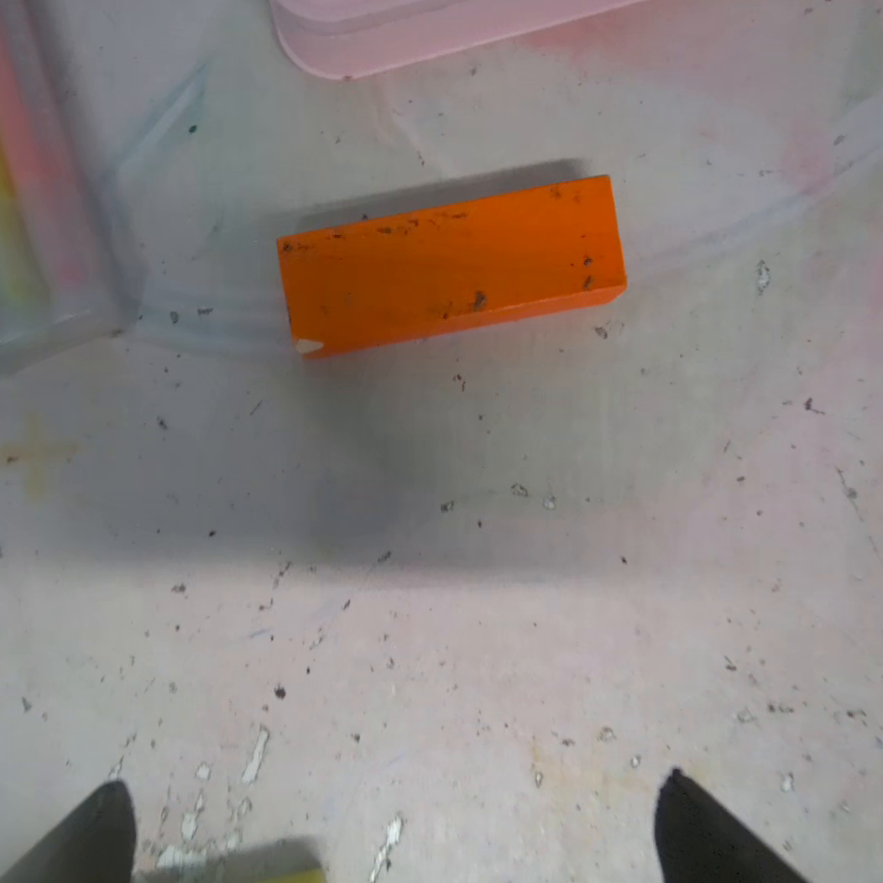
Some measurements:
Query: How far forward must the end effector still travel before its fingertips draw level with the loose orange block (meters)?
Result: about 0.093 m
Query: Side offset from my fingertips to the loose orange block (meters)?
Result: right: 0.015 m
